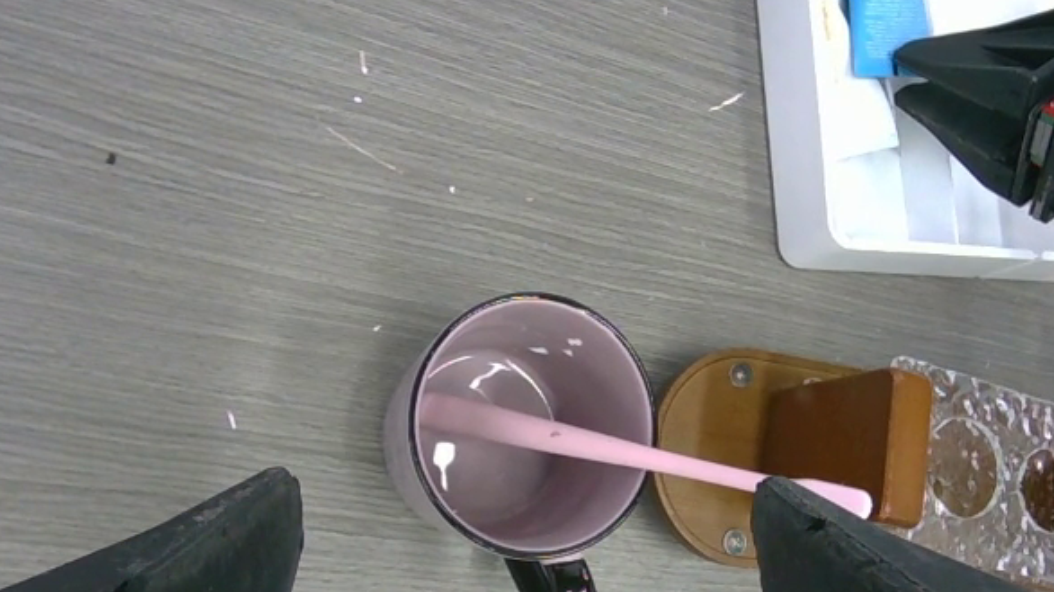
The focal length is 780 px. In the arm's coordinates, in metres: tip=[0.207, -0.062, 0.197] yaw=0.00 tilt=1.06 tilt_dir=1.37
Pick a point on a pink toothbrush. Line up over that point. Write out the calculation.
Pink toothbrush: at (477, 420)
Where the gripper would land: (379, 505)
Offset right in the image ≈ 0.029 m
Offset up in the image ≈ 0.031 m
Image right, in the arm's axes = (cos(yaw), sin(yaw)) = (cos(0.00), sin(0.00)) = (1.000, 0.000)
Image up, in the arm's axes = (-sin(yaw), cos(yaw)) = (0.000, 1.000)
Move = offset right × image right + offset up × image up = 0.029 × (1.000, 0.000) + 0.031 × (0.000, 1.000) = (0.029, 0.031) m
Goal = tip + move = (0.207, -0.062) + (0.029, 0.031) = (0.236, -0.031) m
Distance to move = √(0.029² + 0.031²) = 0.042 m
Lined up before moving (within 0.02 m)? 0.042 ≥ 0.02, so no
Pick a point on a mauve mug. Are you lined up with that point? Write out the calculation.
Mauve mug: at (529, 357)
Where the gripper would land: (379, 505)
Offset right in the image ≈ 0.052 m
Offset up in the image ≈ 0.058 m
Image right, in the arm's axes = (cos(yaw), sin(yaw)) = (cos(0.00), sin(0.00)) = (1.000, 0.000)
Image up, in the arm's axes = (-sin(yaw), cos(yaw)) = (0.000, 1.000)
Move = offset right × image right + offset up × image up = 0.052 × (1.000, 0.000) + 0.058 × (0.000, 1.000) = (0.052, 0.058) m
Goal = tip + move = (0.207, -0.062) + (0.052, 0.058) = (0.259, -0.004) m
Distance to move = √(0.052² + 0.058²) = 0.078 m
Lined up (within 0.02 m)? 0.078 ≥ 0.02, so no
